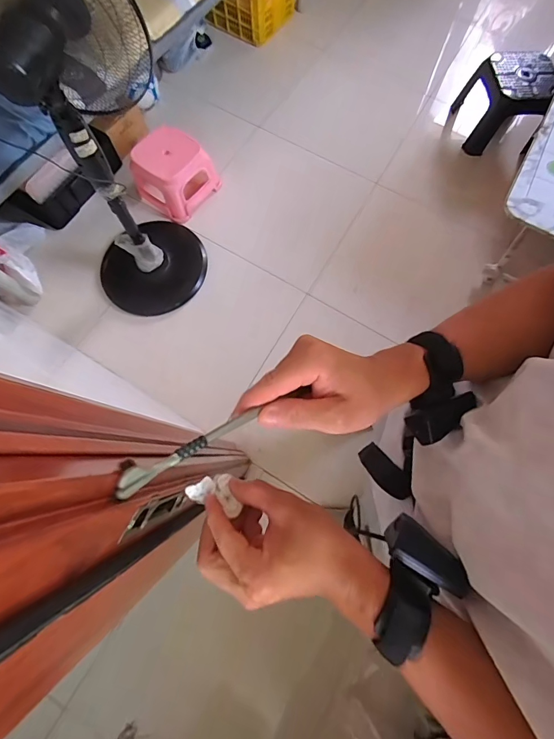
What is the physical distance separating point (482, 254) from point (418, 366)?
1.369 metres

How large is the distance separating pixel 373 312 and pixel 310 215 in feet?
1.516

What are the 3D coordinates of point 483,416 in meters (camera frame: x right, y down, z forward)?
(0.183, 0.034, 0.356)

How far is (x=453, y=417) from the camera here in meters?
0.393

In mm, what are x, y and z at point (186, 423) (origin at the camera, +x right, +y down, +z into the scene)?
(-320, 160, 1541)

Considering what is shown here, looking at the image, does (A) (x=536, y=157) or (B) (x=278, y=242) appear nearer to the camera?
(A) (x=536, y=157)

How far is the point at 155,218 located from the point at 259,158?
486 millimetres

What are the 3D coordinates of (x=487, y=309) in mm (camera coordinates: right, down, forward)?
(209, -64, 378)

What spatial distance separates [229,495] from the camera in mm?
403

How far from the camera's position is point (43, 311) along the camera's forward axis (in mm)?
1500

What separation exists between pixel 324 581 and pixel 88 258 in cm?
153.3

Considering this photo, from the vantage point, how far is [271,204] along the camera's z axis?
1.501m

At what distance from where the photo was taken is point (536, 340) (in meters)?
0.369

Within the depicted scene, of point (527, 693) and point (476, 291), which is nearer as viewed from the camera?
point (527, 693)

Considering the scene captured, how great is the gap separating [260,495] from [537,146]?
1.223m

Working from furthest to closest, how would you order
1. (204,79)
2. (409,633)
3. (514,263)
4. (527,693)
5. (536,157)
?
(204,79) > (514,263) > (536,157) > (409,633) > (527,693)

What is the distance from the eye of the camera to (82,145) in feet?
2.789

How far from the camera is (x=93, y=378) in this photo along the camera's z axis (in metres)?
1.429

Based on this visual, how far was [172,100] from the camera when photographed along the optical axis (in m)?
1.657

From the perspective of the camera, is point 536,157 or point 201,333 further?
point 201,333

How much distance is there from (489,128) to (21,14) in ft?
5.231

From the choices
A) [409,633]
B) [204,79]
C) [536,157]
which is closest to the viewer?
[409,633]

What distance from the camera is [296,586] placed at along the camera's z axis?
1.165ft
